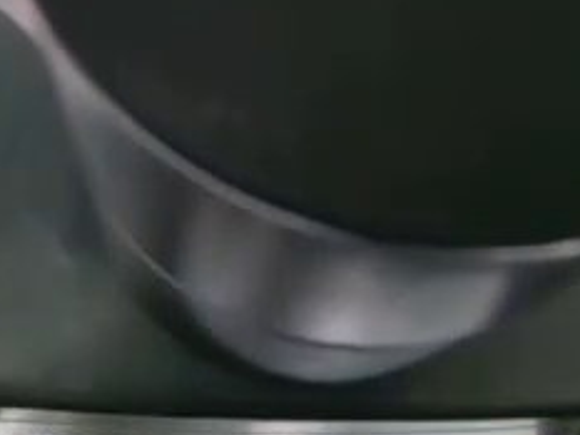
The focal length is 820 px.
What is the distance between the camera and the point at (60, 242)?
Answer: 7.4 centimeters
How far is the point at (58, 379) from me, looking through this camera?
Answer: 7.2 centimeters
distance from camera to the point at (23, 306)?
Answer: 7.2 centimeters
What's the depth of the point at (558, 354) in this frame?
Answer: 8.2 centimeters
